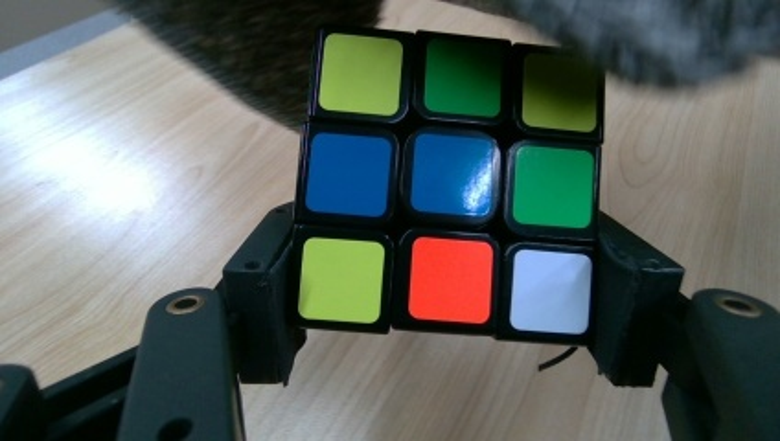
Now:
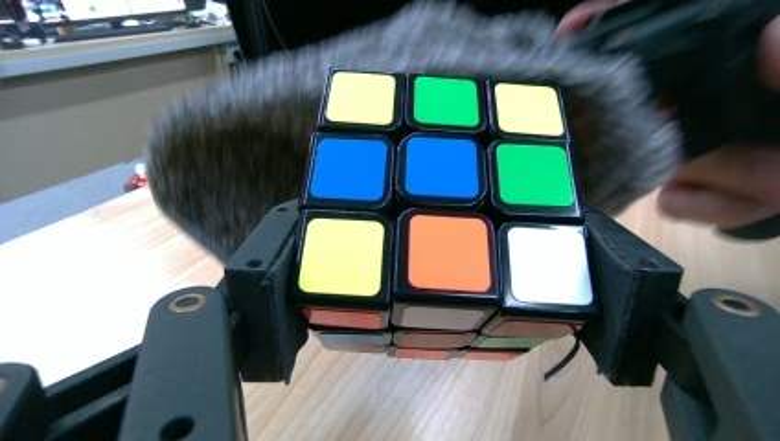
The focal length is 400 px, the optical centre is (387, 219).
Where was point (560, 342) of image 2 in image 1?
[616, 210]
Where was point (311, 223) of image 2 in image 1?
moved
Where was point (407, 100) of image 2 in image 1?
moved
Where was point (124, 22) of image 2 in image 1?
out of view
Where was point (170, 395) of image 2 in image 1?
on the gripper
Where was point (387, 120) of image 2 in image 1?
moved
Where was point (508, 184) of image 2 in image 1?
moved
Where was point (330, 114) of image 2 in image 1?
moved
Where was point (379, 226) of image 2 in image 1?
moved
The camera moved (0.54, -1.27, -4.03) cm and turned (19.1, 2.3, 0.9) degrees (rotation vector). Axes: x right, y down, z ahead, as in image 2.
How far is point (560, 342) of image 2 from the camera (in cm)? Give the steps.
Same point in image 1: (616, 210)
Lens distortion: small
With the camera's turn undone = (616, 210) rotated by (-19.1, -2.3, -0.9) degrees = (606, 342)
Parallax in x = 606 − 560 = 46 px
Pixels from centre = 606 − 387 = 219 px
Depth = (focal length × move right − pixels from centre × move ahead) / parallax = (400 × 0.54 − 219 × (-4.03)) / 46 = (216 − (-882.57)) / 46 = 1098.57 / 46 = 23.9 cm
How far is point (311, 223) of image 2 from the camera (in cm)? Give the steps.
Same point in image 1: it moved, so can't triangulate
Depth ≈ 8.7 cm
